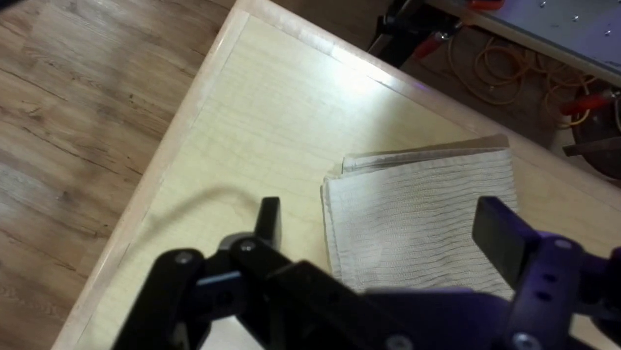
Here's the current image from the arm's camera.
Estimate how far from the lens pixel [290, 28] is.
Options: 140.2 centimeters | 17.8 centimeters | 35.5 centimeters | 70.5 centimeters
35.5 centimeters
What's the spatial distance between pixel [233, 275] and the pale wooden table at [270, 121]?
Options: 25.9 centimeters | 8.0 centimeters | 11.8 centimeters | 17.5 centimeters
25.9 centimeters
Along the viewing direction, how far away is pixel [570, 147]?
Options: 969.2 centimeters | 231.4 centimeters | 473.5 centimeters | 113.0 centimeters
113.0 centimeters
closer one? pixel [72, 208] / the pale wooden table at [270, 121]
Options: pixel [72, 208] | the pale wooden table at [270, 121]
the pale wooden table at [270, 121]
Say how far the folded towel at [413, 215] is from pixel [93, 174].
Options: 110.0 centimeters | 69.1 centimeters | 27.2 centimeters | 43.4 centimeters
110.0 centimeters
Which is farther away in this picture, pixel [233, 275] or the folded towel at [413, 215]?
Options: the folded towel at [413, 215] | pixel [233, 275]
the folded towel at [413, 215]
